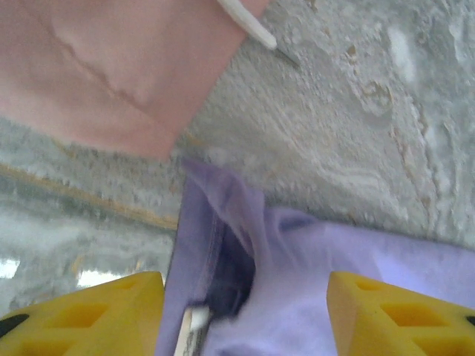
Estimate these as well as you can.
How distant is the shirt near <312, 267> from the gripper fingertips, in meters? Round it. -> 0.08 m
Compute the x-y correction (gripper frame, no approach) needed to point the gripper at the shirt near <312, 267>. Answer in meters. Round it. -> right 0.04 m, then down 0.04 m
